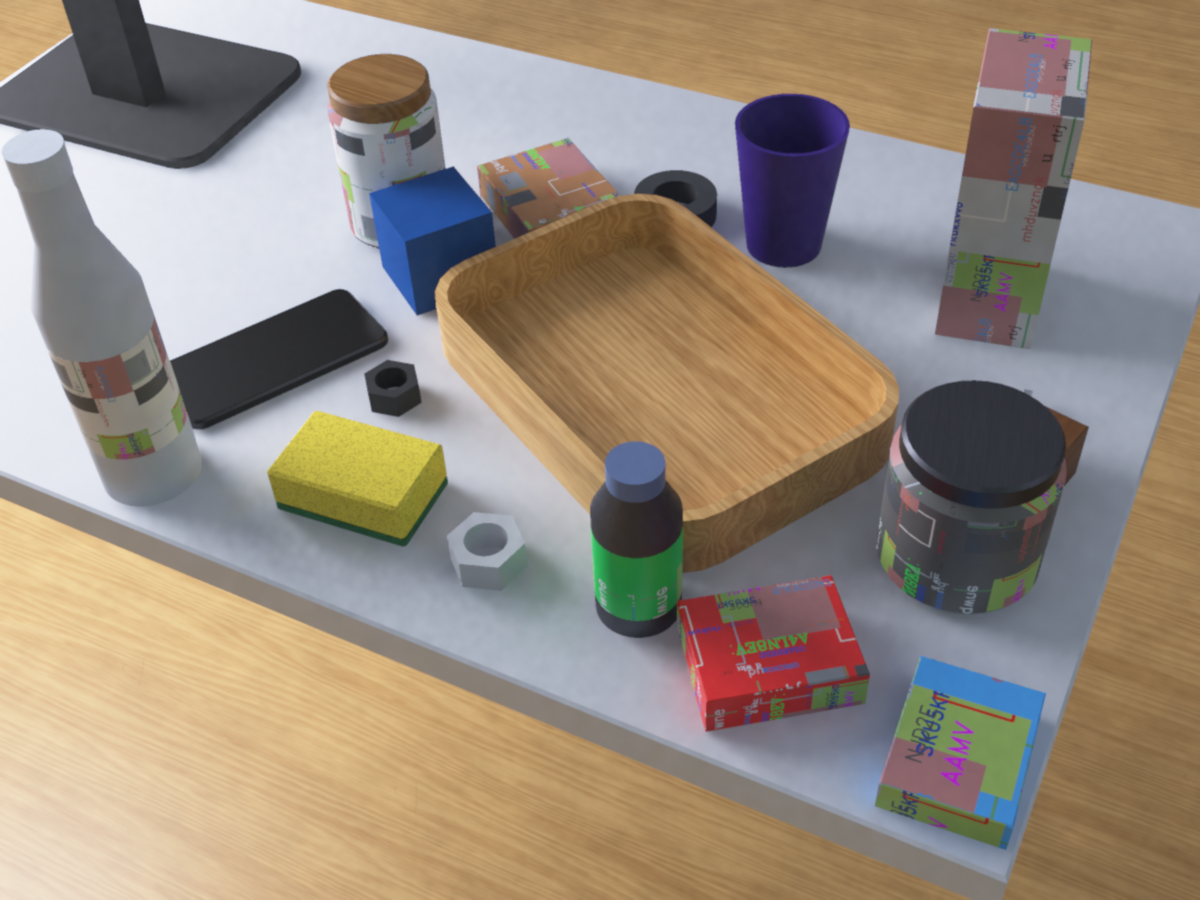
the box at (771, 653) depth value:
72.5 cm
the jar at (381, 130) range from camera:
94.3 cm
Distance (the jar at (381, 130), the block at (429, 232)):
7.9 cm
